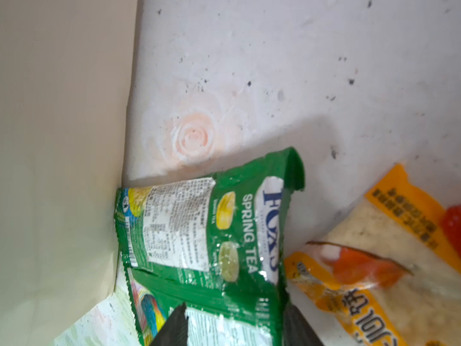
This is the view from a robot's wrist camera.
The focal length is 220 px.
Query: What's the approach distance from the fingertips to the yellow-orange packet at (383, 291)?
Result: About 0.2 in, forward only.
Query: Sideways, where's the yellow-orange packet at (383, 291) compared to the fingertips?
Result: Roughly 2.6 in right.
